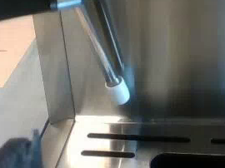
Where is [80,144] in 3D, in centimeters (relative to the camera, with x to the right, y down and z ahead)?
(-2.1, 3.9, 33.0)

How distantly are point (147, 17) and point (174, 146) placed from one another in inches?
3.21

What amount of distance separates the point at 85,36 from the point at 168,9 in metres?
0.054

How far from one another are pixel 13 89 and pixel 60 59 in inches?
3.99

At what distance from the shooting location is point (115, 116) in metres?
0.343

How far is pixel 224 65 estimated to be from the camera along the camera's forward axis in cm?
30.5

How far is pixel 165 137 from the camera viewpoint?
32.1 centimetres

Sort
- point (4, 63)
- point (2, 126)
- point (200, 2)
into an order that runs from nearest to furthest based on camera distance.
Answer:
point (200, 2) → point (2, 126) → point (4, 63)

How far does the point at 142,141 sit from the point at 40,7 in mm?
137

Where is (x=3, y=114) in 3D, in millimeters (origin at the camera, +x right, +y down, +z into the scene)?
(-82, 23, 388)

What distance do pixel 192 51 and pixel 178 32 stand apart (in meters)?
0.015

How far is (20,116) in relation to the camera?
38.4 centimetres

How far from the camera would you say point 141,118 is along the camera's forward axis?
33.7 cm

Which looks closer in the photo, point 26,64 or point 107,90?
point 107,90

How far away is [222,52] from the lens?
0.301 metres

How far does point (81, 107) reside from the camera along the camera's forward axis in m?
0.347

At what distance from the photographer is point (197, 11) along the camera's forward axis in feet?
0.948

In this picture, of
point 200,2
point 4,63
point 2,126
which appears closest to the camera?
point 200,2

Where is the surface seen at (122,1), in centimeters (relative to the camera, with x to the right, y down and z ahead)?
(0.6, -4.8, 29.3)

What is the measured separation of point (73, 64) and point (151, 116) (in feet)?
0.202

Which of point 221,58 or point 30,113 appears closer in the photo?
point 221,58

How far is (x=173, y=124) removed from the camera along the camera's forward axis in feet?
1.083

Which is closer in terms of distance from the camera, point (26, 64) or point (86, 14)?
point (86, 14)
